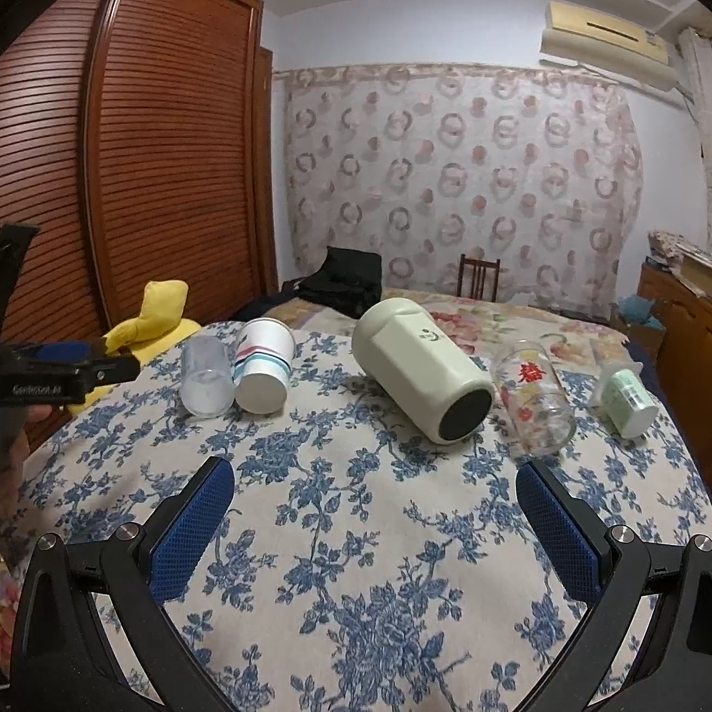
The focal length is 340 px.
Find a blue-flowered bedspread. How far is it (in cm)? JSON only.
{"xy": [385, 521], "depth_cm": 21.6}
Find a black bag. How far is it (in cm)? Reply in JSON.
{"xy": [347, 280], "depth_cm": 127.7}
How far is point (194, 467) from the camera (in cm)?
25.0
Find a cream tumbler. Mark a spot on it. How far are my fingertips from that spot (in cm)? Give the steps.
Where the fingertips would meet: pixel (378, 456), depth ≈ 12.9 cm
Cream tumbler: pixel (423, 368), depth ≈ 27.2 cm
Forward = object depth − fingertip depth = 27.2 − 12.9 = 14.3 cm
Right of the fingertips ≈ 3.7 cm
Down from the fingertips ≈ -3.2 cm
Straight-line distance = √(forward² + right² + down²) = √(14.3² + 3.7² + (-3.2)²) = 15.1 cm
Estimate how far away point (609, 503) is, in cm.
21.0
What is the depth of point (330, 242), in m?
2.16
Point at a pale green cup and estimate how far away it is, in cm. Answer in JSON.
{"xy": [625, 398], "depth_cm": 26.5}
